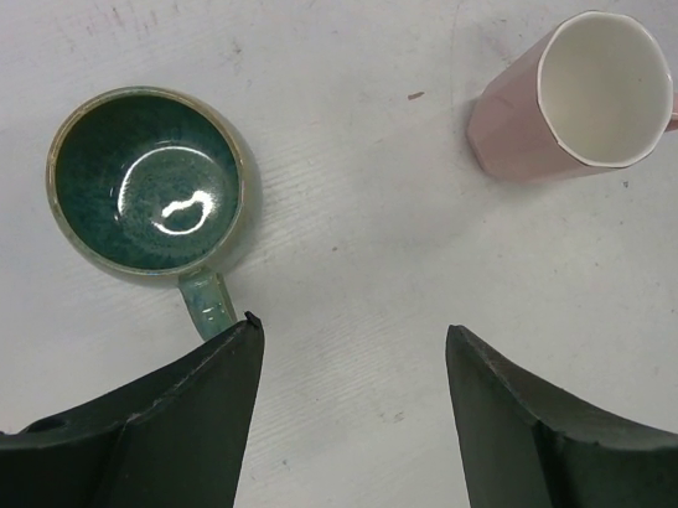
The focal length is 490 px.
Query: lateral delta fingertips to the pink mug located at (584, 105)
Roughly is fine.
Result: right by 14cm
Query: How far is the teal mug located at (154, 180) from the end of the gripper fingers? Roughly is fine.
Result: approximately 21cm
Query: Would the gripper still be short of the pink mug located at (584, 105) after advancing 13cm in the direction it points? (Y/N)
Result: Y
